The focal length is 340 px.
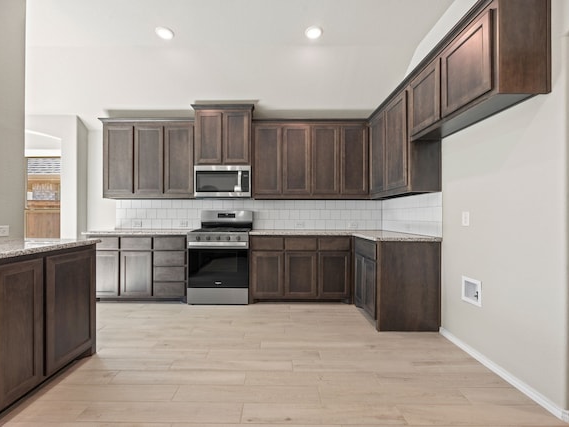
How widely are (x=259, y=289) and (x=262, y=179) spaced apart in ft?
4.77

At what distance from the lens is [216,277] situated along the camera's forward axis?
4198 mm

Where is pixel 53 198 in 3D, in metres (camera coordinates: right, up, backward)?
(-4.31, 0.28, -6.13)

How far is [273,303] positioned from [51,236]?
4657mm

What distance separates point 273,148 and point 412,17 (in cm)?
213

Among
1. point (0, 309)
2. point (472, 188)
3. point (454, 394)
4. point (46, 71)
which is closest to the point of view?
point (0, 309)

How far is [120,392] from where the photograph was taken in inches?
82.2

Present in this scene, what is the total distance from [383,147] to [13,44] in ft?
11.8

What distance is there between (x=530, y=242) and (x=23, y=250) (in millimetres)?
3021

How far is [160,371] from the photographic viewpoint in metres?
2.37

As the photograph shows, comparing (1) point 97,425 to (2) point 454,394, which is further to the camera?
(2) point 454,394

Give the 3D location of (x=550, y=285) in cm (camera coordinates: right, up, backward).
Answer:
(153, -42, -197)

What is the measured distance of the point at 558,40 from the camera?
1.94m

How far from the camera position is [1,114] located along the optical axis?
8.33ft

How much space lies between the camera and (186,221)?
16.0 ft

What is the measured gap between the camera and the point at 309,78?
13.8 feet

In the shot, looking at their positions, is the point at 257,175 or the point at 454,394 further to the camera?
the point at 257,175

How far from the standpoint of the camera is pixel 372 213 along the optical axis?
493 centimetres

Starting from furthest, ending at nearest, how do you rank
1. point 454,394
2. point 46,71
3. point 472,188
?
1. point 46,71
2. point 472,188
3. point 454,394

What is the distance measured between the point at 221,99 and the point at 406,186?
8.69 feet

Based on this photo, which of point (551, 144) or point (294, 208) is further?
point (294, 208)

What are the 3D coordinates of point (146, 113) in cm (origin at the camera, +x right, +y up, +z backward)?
(-194, 140, -466)

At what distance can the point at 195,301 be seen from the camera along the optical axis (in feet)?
13.7
